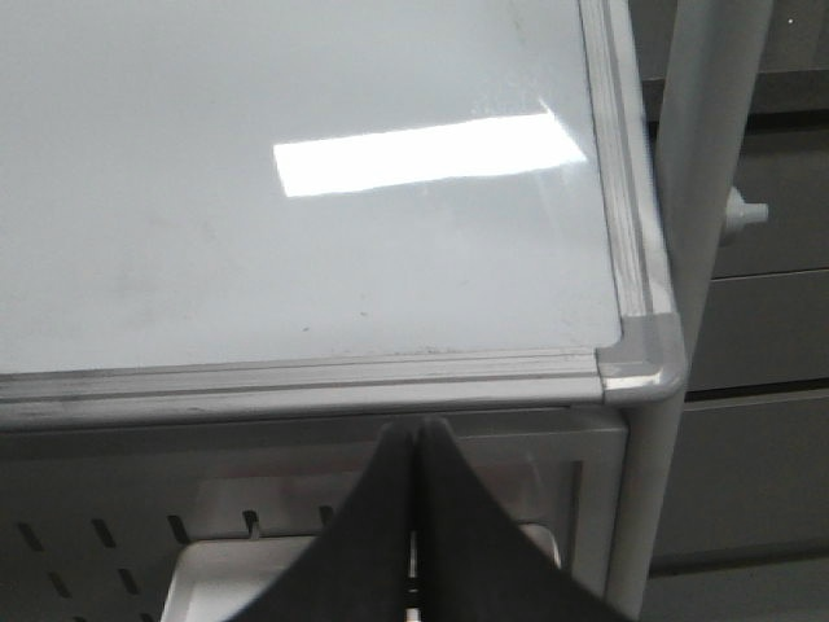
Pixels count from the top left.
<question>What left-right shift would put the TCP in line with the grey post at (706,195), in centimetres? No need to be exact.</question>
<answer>10 cm to the right</answer>
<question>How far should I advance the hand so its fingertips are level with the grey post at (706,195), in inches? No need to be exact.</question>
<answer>~5 in</answer>
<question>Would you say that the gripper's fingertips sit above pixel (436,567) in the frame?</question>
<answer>yes</answer>
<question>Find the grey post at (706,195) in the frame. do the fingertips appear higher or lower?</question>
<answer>lower</answer>
